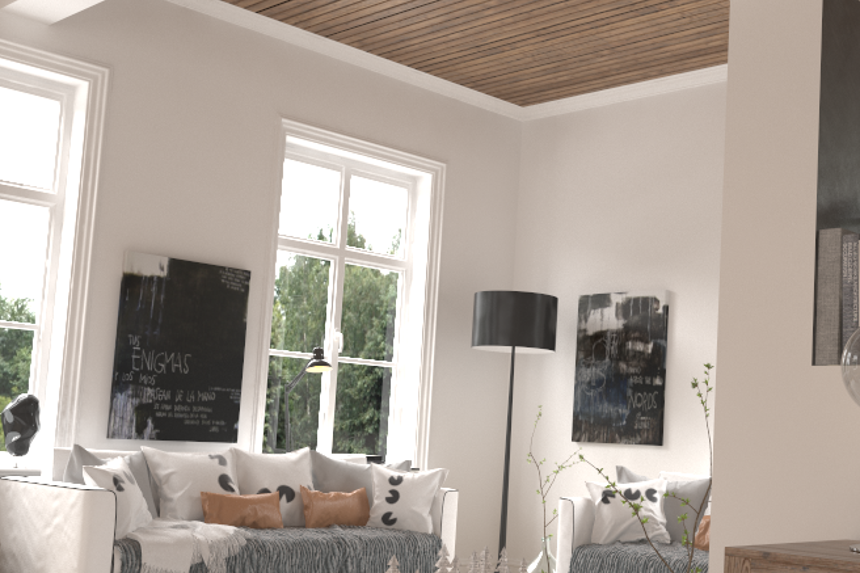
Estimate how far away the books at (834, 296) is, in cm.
236.9
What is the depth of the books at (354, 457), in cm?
671.6
